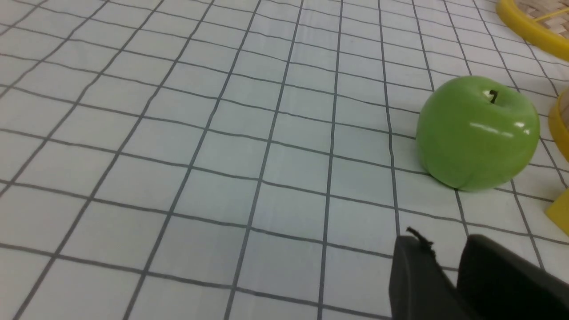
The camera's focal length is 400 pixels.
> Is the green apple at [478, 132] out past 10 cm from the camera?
Yes.
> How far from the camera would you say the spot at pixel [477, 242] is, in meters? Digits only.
0.109
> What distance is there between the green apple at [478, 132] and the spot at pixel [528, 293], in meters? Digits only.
0.190
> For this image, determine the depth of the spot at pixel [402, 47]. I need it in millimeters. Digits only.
441
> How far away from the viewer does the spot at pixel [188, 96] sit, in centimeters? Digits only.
31.7
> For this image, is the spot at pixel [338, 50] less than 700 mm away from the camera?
Yes.
